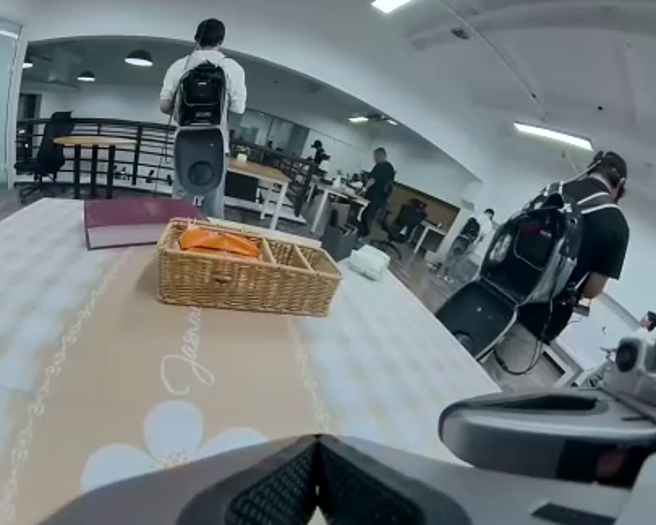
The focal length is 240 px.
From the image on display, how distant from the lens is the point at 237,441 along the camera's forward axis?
189 millimetres

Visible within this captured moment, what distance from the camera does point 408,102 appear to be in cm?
374.3

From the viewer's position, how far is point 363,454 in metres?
0.076

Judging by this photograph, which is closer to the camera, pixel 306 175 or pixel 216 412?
pixel 216 412

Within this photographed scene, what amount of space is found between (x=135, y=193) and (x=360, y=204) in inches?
128.54

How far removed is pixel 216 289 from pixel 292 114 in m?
5.254

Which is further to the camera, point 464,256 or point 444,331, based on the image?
point 464,256

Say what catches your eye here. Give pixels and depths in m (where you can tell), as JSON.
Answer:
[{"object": "basket", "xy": [250, 268], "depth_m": 0.363}, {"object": "backpack", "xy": [203, 107]}]

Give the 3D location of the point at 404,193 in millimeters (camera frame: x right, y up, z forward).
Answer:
(1617, 1509, 5225)

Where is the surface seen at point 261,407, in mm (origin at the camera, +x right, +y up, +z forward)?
(-76, -161, 236)

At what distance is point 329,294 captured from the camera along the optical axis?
442 mm

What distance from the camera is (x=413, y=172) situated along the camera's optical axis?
206.96 inches

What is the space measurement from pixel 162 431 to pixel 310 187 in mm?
4195

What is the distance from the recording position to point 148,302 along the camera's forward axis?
31.8cm

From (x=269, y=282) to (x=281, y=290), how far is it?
2.6 centimetres

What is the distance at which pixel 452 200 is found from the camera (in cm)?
515.5

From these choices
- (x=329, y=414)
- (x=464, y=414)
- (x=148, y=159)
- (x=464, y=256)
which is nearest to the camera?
(x=464, y=414)

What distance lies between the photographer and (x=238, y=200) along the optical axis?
378.0cm
